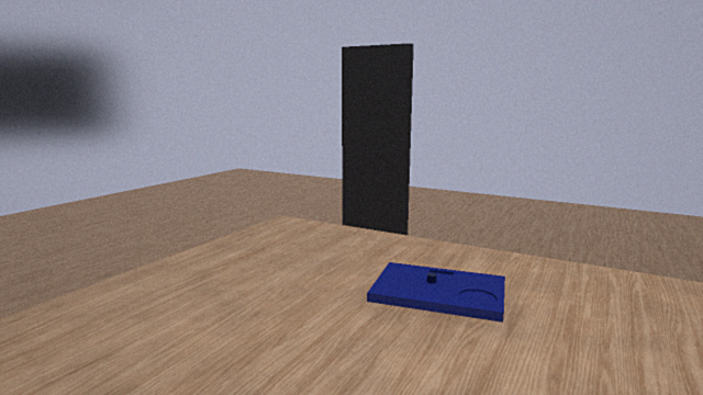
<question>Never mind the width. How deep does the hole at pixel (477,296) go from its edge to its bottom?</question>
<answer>~0.3 cm</answer>
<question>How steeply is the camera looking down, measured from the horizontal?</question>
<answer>~13°</answer>
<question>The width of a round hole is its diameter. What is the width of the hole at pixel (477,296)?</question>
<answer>~4.5 cm</answer>
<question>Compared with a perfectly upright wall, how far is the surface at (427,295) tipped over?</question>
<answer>~89°</answer>
